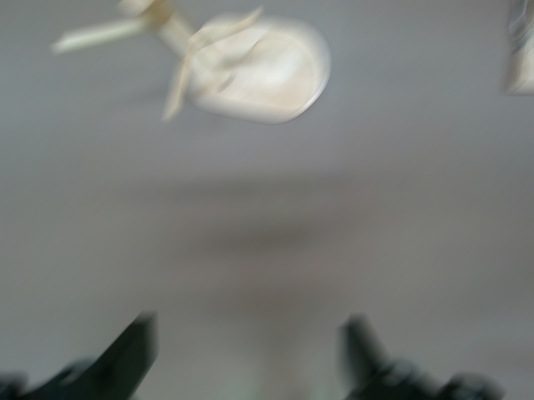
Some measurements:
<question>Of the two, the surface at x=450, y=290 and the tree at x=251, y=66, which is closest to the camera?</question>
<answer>the tree at x=251, y=66</answer>
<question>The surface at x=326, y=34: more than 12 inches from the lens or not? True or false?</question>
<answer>true</answer>
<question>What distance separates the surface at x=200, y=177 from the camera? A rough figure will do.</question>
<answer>22 inches</answer>
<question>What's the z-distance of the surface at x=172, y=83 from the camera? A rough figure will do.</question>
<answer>20 inches</answer>
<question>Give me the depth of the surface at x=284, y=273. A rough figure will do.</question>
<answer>24 inches</answer>
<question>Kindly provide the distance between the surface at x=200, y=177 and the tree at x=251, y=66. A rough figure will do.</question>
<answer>8 inches</answer>
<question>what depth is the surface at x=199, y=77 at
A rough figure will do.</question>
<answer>20 inches</answer>
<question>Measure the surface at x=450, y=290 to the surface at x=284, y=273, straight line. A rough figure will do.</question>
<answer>13 inches</answer>
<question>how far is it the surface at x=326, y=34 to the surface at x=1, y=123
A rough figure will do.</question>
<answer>21 inches</answer>
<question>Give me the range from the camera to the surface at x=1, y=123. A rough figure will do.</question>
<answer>20 inches</answer>
